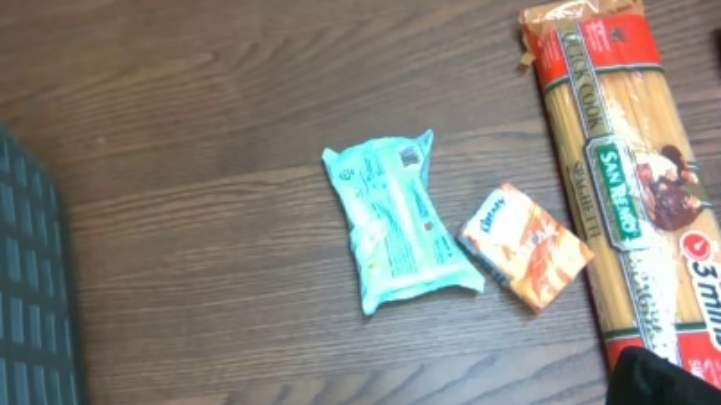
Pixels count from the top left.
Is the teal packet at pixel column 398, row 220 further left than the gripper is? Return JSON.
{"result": false}
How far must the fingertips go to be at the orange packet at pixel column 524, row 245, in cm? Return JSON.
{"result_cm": 33.1}
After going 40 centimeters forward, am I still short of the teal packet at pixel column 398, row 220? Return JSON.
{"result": false}
